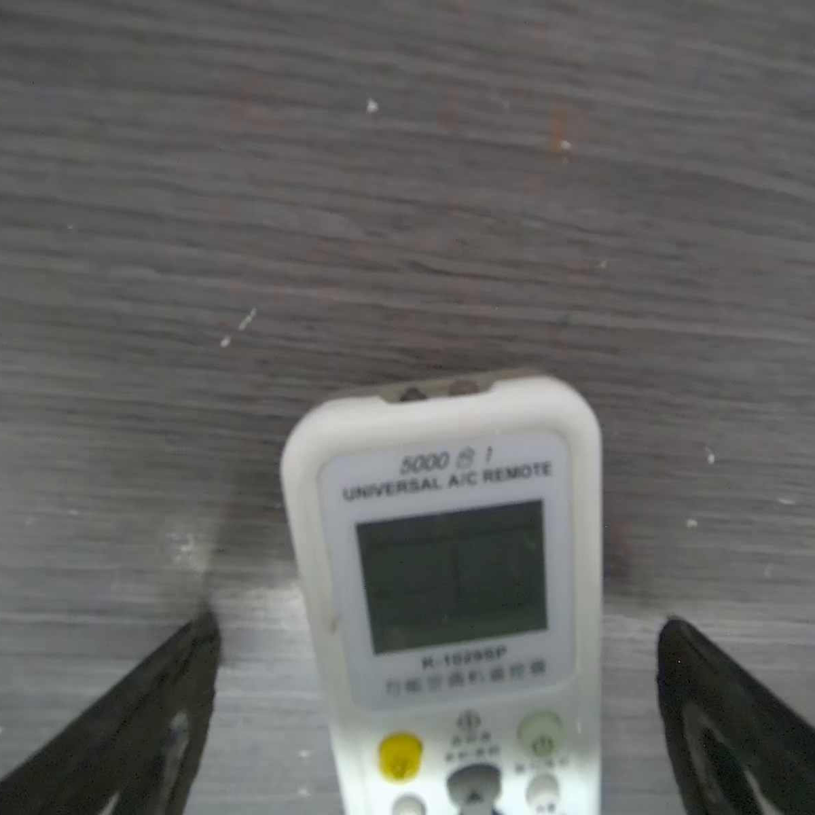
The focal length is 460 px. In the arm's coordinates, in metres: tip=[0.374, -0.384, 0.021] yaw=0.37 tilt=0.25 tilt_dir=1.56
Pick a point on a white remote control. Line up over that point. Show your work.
White remote control: pixel (444, 600)
Going straight down, the gripper lands at: (427, 652)
Offset right in the picture: about 0.001 m
Offset up in the picture: about 0.023 m
Picture right, in the arm's axes = (cos(yaw), sin(yaw)) = (cos(0.37), sin(0.37)) = (0.932, 0.362)
Picture up, in the arm's axes = (-sin(yaw), cos(yaw)) = (-0.362, 0.932)
Move = offset right * picture right + offset up * picture up = 0.001 * (0.932, 0.362) + 0.023 * (-0.362, 0.932) = (-0.007, 0.022) m
Goal = tip + move = (0.374, -0.384) + (-0.007, 0.022) = (0.367, -0.362) m
Distance to move = sqrt((-0.007)^2 + 0.022^2) = 0.023 m
Lined up before the move (within 0.02 m)? 0.023 >= 0.02, so no
